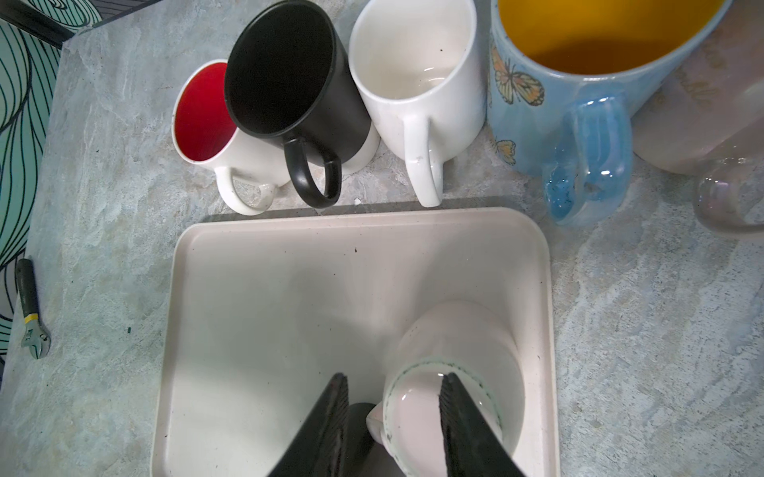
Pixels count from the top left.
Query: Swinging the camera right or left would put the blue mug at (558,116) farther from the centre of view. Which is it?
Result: Left
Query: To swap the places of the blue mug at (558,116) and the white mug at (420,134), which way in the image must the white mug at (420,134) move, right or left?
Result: Right
